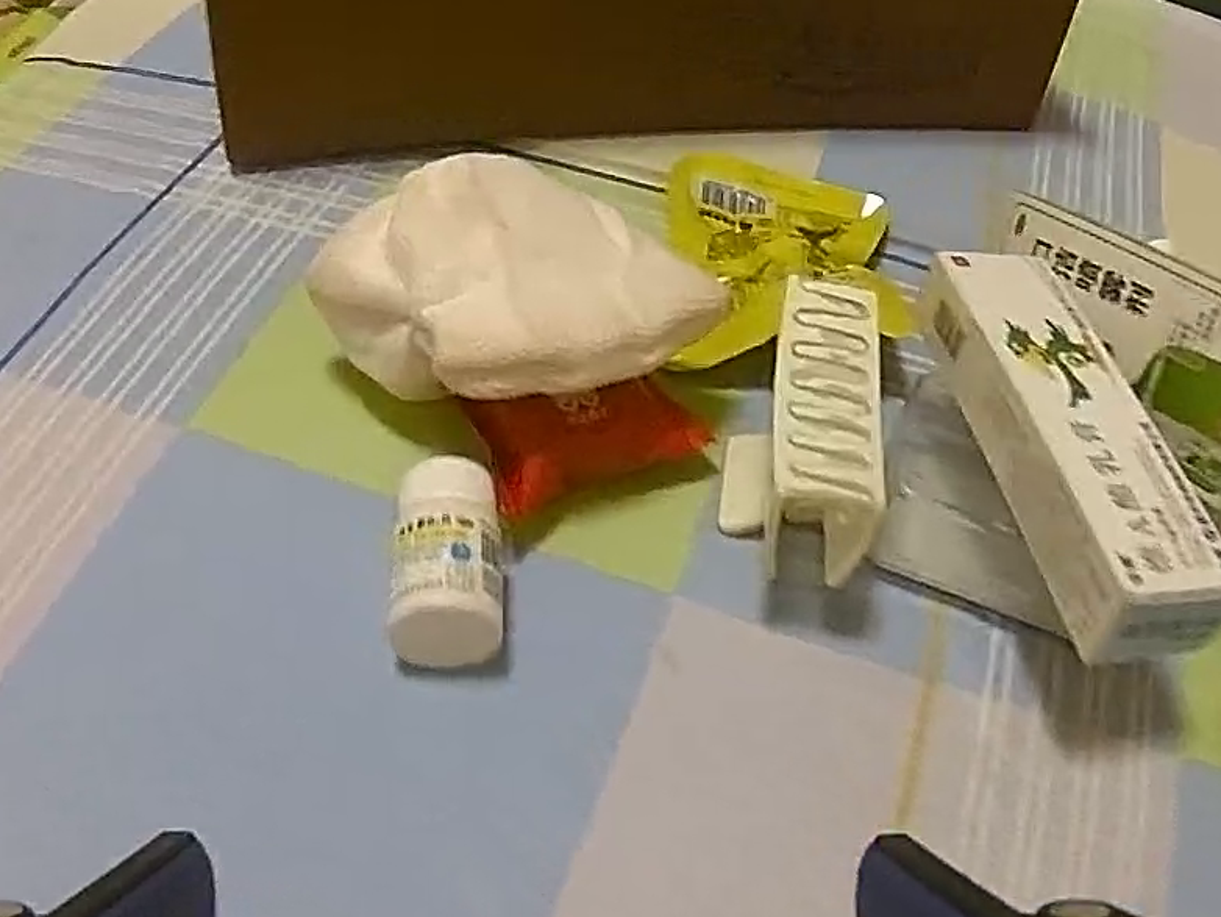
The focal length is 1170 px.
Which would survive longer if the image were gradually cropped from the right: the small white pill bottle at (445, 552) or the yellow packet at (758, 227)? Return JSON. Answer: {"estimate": "the small white pill bottle"}
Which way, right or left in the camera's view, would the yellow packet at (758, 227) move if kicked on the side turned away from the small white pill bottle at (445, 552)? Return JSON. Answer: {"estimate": "left"}
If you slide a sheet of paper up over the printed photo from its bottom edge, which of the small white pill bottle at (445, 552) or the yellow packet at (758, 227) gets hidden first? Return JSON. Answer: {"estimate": "the small white pill bottle"}
